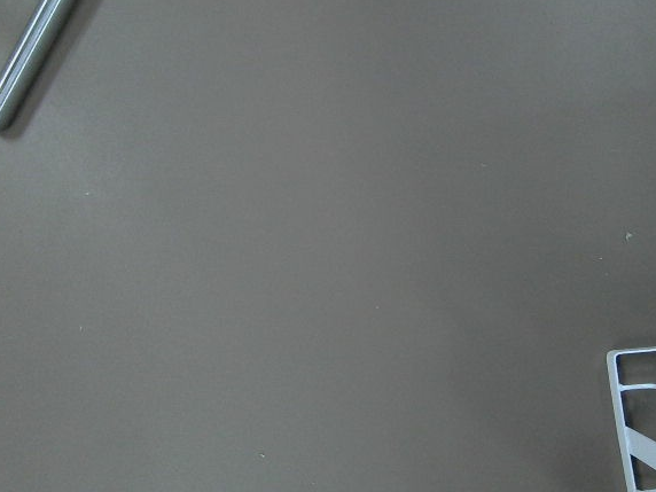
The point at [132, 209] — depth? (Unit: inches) 18.5 inches
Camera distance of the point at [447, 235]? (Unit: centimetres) 43.8 centimetres
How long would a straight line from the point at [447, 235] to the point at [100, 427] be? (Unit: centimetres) 33.0 centimetres
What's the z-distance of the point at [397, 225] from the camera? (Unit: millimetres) 443 millimetres
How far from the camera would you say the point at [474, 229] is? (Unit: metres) 0.436 metres
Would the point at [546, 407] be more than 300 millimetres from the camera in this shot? yes
